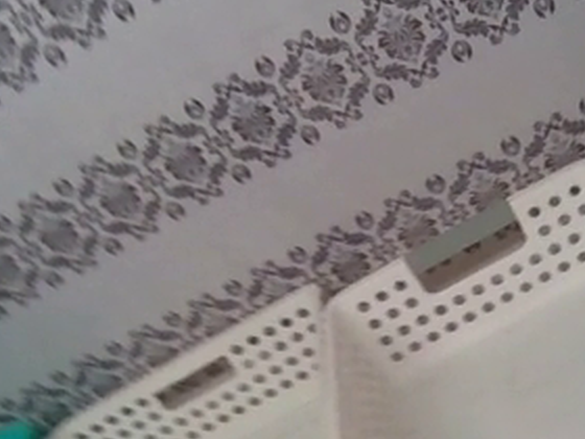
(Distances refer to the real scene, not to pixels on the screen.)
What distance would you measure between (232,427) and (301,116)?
0.823 feet

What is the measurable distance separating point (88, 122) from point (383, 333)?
0.835 feet

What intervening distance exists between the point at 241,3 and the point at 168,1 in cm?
4.8

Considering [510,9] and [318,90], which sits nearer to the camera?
[510,9]

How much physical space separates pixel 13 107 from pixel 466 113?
0.316m

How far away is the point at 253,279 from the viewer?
2.115ft

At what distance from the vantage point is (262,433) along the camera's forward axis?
63.6 centimetres

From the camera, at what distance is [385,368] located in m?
0.574

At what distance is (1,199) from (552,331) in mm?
412

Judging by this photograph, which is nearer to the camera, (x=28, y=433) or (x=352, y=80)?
(x=352, y=80)

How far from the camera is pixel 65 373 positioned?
27.74 inches

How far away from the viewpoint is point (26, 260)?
65.9 centimetres

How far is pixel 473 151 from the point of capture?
0.580 metres

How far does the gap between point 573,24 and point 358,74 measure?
145 mm

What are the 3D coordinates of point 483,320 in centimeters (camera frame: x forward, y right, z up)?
(56.2, 13.4, -7.1)

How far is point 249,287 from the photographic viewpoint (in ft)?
2.129

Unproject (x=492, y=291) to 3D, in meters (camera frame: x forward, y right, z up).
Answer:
(0.555, 0.138, -0.050)

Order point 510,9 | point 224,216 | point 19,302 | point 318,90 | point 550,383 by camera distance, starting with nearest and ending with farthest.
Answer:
point 550,383
point 510,9
point 318,90
point 224,216
point 19,302

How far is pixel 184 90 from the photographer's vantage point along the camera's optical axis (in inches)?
22.98

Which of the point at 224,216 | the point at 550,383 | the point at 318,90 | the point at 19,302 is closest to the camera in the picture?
the point at 550,383

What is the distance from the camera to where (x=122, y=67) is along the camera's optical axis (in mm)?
582

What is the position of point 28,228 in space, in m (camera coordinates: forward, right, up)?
(0.647, -0.198, -0.008)

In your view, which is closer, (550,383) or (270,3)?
(550,383)
